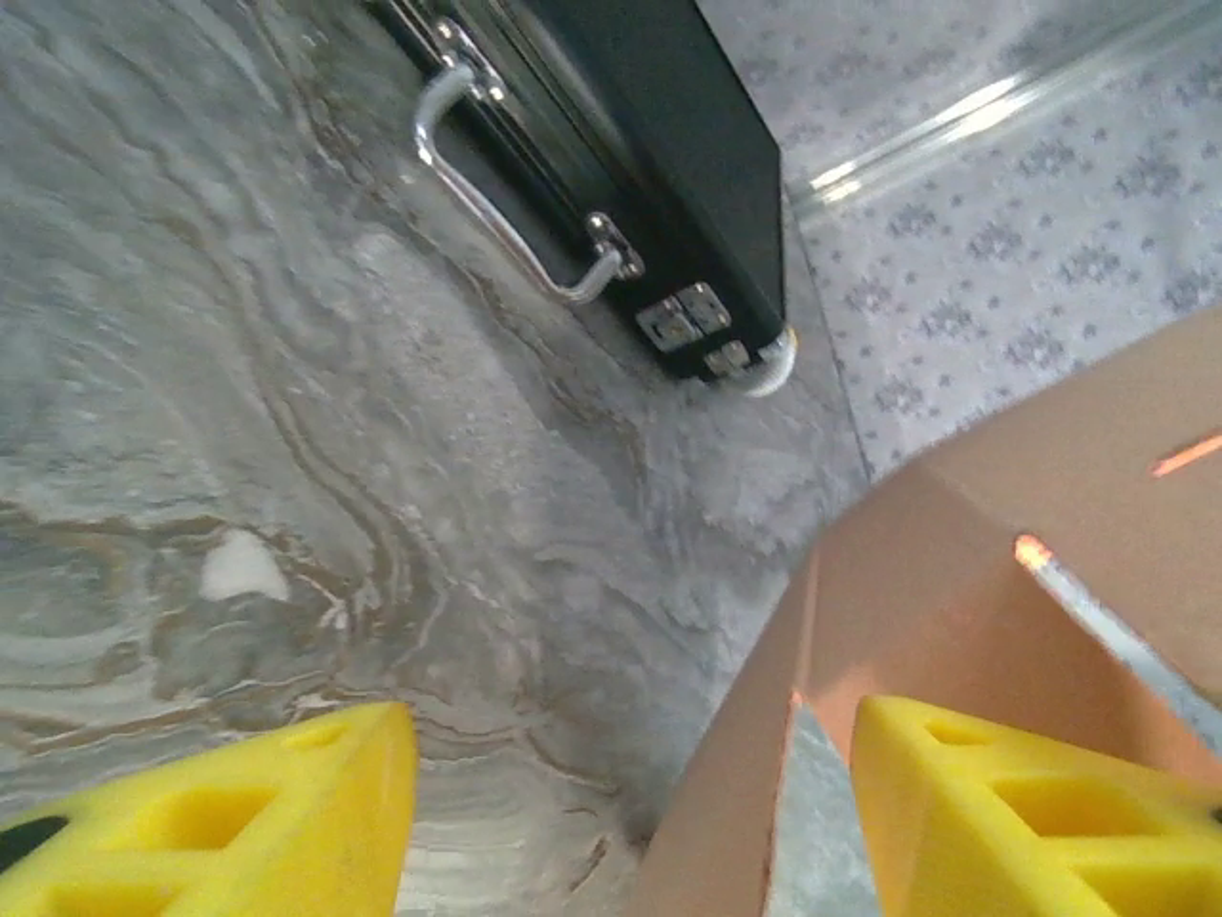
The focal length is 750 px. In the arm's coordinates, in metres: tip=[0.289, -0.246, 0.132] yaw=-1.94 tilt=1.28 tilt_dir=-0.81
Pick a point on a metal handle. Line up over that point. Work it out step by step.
Metal handle: pixel (485, 213)
Spot straight below the gripper: (156, 823)
Error right in the picture ≈ 0.041 m
Error up in the picture ≈ 0.224 m
Picture right, in the arm's axes = (cos(yaw), sin(yaw)) = (cos(-1.94), sin(-1.94)) = (-0.361, -0.933)
Picture up, in the arm's axes = (-sin(yaw), cos(yaw)) = (0.933, -0.361)
Move = error right * picture right + error up * picture up = 0.041 * (-0.361, -0.933) + 0.224 * (0.933, -0.361) = (0.194, -0.119) m
Goal = tip + move = (0.289, -0.246) + (0.194, -0.119) = (0.483, -0.365) m
Length of the move = sqrt(0.194^2 + (-0.119)^2) = 0.228 m
Lined up already (within 0.02 m)? 0.228 >= 0.02, so no
